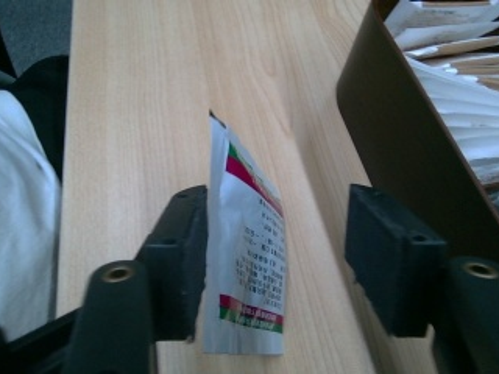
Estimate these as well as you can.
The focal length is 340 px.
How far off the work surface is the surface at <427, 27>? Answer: about 1.7 inches
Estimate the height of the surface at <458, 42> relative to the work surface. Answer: about 1.6 inches
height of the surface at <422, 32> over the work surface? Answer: about 1.7 inches
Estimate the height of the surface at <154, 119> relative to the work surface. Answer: about 0.0 inches
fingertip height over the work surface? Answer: about 2.3 inches
